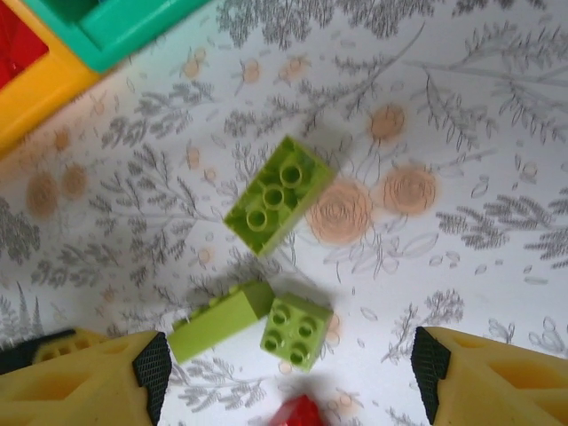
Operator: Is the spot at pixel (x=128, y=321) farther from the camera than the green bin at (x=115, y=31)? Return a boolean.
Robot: true
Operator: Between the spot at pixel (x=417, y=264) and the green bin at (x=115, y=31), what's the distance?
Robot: The distance is about 229 millimeters.
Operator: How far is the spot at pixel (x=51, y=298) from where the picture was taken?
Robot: Estimated at 295 millimeters.
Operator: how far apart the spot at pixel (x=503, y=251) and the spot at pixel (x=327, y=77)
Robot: Roughly 134 millimeters in a straight line.
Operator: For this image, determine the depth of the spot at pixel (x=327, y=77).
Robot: 204 millimeters, roughly.
